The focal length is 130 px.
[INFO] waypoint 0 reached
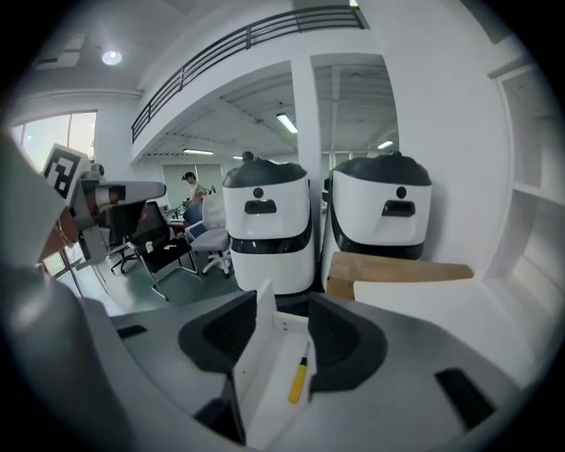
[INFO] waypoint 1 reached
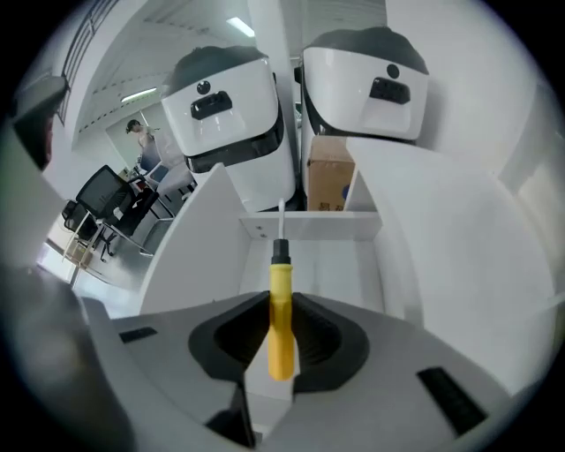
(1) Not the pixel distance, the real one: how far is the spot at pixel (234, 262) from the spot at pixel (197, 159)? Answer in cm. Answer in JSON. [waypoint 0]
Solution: {"value_cm": 572}
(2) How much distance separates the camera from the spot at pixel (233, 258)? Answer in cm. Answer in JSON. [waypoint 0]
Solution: {"value_cm": 82}
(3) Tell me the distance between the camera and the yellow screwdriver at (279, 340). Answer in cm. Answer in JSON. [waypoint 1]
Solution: {"value_cm": 9}
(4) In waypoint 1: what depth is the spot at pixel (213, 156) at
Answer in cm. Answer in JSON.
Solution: {"value_cm": 51}
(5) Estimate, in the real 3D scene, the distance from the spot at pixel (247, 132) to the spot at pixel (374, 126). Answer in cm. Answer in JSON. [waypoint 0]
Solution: {"value_cm": 369}
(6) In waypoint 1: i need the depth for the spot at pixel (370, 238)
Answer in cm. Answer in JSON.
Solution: {"value_cm": 26}
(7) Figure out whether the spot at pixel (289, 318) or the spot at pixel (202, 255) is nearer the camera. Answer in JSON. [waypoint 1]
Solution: {"value": "spot at pixel (289, 318)"}
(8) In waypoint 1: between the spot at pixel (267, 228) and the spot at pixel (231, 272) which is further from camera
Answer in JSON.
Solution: {"value": "spot at pixel (267, 228)"}
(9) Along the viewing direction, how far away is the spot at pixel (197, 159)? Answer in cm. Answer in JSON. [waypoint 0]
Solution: {"value_cm": 451}
